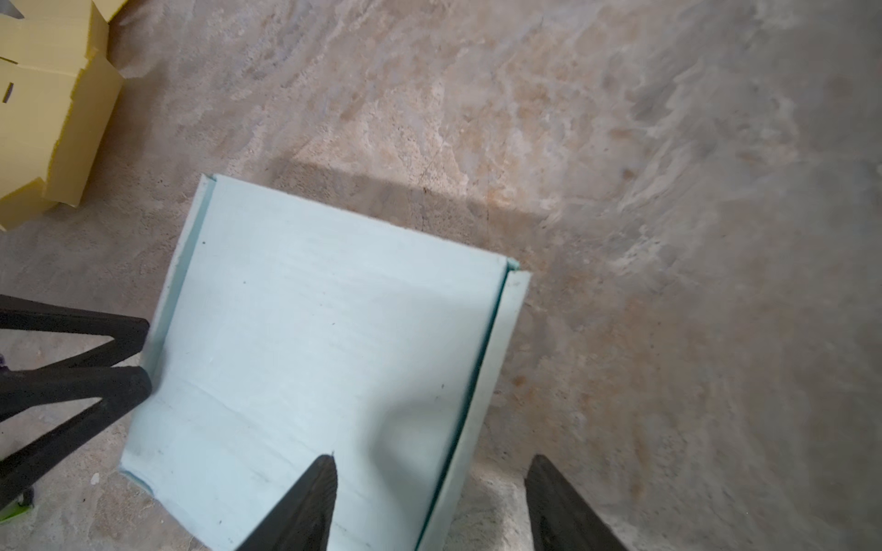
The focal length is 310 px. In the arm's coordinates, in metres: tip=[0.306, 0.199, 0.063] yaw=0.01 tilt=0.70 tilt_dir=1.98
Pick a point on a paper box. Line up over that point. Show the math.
Paper box: at (332, 328)
Going straight down, the gripper lands at: (429, 464)
Gap right in the picture ≈ -0.039 m
Gap up in the picture ≈ 0.042 m
Picture right, in the arm's axes = (cos(yaw), sin(yaw)) = (cos(0.01), sin(0.01)) = (1.000, 0.010)
Picture up, in the arm's axes = (-sin(yaw), cos(yaw)) = (-0.010, 1.000)
Move = gap right × picture right + gap up × picture up = -0.039 × (1.000, 0.010) + 0.042 × (-0.010, 1.000) = (-0.039, 0.042) m
Target = tip + move = (0.306, 0.199) + (-0.039, 0.042) = (0.267, 0.241) m
Distance to move = √((-0.039)² + 0.042²) = 0.057 m
Lined up before the move (within 0.02 m)? 0.057 ≥ 0.02, so no
